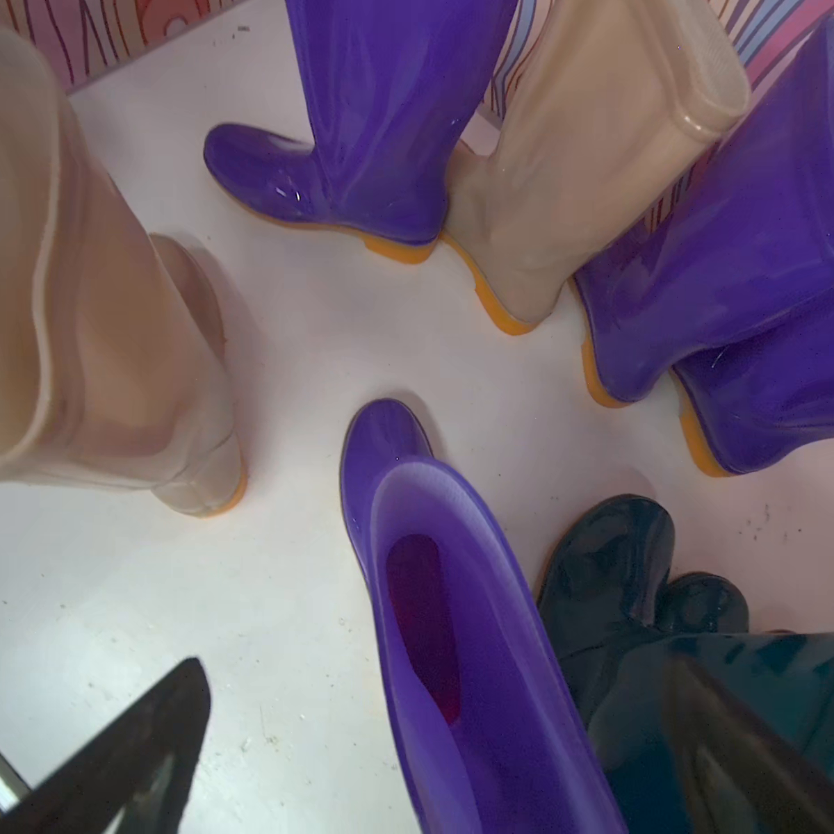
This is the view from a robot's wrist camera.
Q: Is the purple boot at x=395, y=59 positioned to the left or right of the gripper in this frame?
A: In the photo, the purple boot at x=395, y=59 is found to the left of the gripper.
Q: As the gripper's camera sees it, which way, up or down, to aim at the purple boot at x=395, y=59?
A: Aiming the end effector at the purple boot at x=395, y=59 requires, in the camera image, a move up.
Q: I need the approach-axis distance from the fingertips to the purple boot at x=395, y=59. In centimetres, please.
A: Only counting the approach direction, the purple boot at x=395, y=59 is forward of the fingertip plane by 31.2 centimetres.
